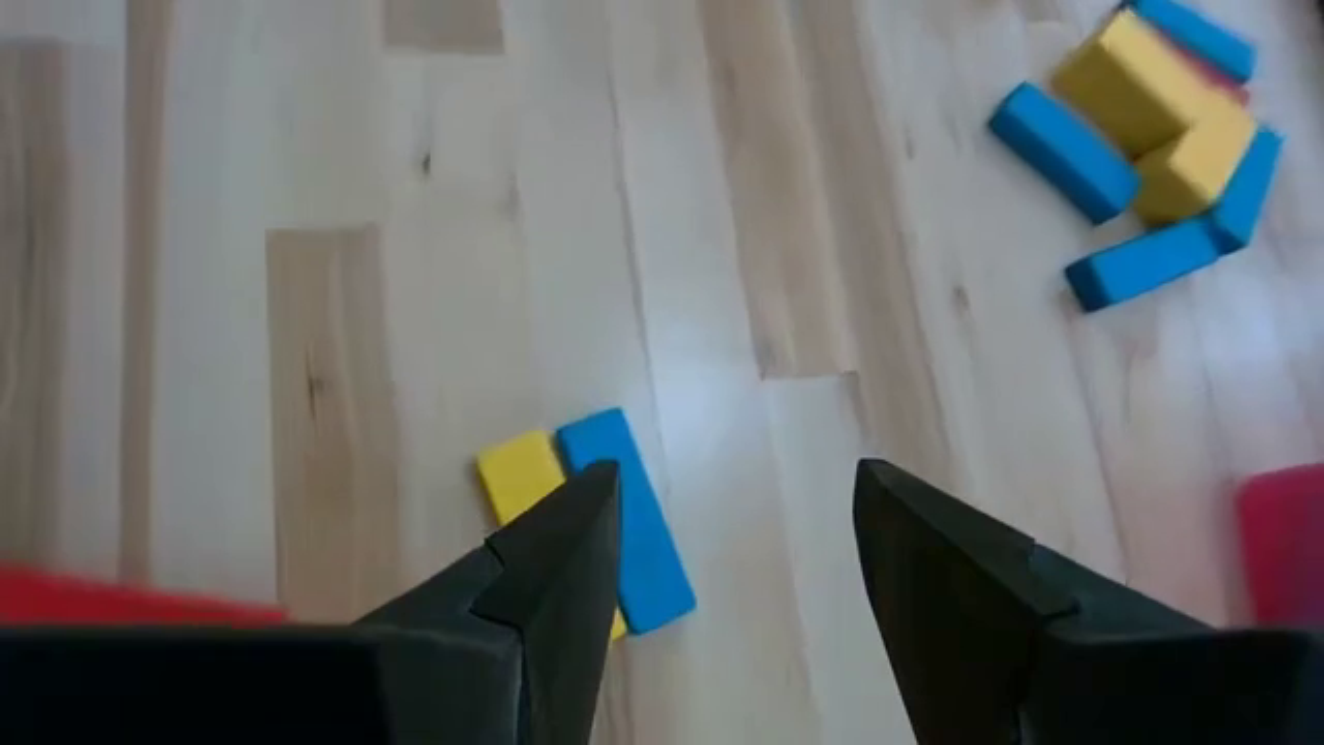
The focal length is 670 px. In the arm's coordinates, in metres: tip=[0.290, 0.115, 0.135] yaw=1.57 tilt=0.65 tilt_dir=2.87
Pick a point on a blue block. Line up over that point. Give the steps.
Blue block: pixel (1037, 125)
Where the gripper would land: (623, 527)
Gap right in the picture ≈ 0.190 m
Gap up in the picture ≈ 0.187 m
Picture right, in the arm's axes = (cos(yaw), sin(yaw)) = (cos(1.57), sin(1.57)) = (0.001, 1.000)
Picture up, in the arm's axes = (-sin(yaw), cos(yaw)) = (-1.000, 0.001)
Move = gap right × picture right + gap up × picture up = 0.190 × (0.001, 1.000) + 0.187 × (-1.000, 0.001) = (-0.187, 0.190) m
Target = tip + move = (0.290, 0.115) + (-0.187, 0.190) = (0.103, 0.305) m
Length of the move = √((-0.187)² + 0.190²) = 0.267 m
Lined up before the move (within 0.02 m)? 0.267 ≥ 0.02, so no
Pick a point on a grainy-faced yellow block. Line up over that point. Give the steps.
Grainy-faced yellow block: pixel (1188, 168)
Where the gripper would land: (623, 527)
Gap right in the picture ≈ 0.258 m
Gap up in the picture ≈ 0.165 m
Picture right, in the arm's axes = (cos(yaw), sin(yaw)) = (cos(1.57), sin(1.57)) = (0.001, 1.000)
Picture up, in the arm's axes = (-sin(yaw), cos(yaw)) = (-1.000, 0.001)
Move = gap right × picture right + gap up × picture up = 0.258 × (0.001, 1.000) + 0.165 × (-1.000, 0.001) = (-0.165, 0.258) m
Target = tip + move = (0.290, 0.115) + (-0.165, 0.258) = (0.125, 0.373) m
Length of the move = √((-0.165)² + 0.258²) = 0.306 m
Lined up before the move (within 0.02 m)? 0.306 ≥ 0.02, so no
